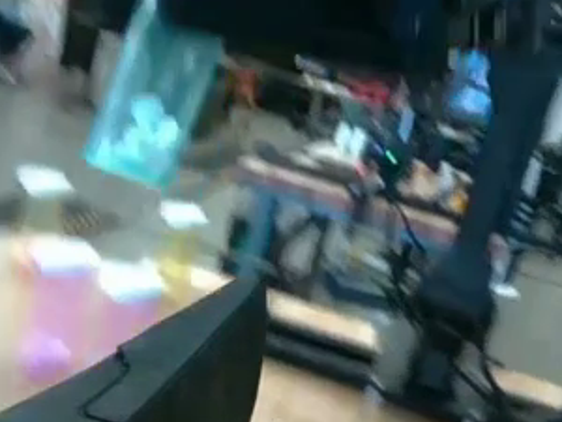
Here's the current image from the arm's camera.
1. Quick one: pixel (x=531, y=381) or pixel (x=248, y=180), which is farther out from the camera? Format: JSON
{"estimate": "pixel (x=248, y=180)"}
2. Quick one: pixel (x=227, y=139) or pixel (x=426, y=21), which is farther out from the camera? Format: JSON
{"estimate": "pixel (x=227, y=139)"}
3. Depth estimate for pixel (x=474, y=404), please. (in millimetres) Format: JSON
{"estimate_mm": 625}
